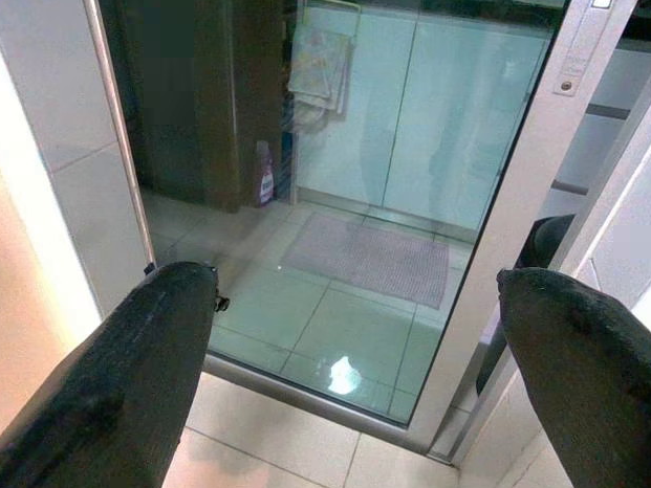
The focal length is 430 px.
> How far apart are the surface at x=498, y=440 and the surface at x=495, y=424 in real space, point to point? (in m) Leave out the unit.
0.025
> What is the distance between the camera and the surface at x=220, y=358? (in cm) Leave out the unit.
99.4
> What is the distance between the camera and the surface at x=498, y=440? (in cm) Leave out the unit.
67.6
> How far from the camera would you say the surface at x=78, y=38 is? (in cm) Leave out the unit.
57.6
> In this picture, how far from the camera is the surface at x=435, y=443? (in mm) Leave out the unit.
868
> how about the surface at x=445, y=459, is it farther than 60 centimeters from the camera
Yes.
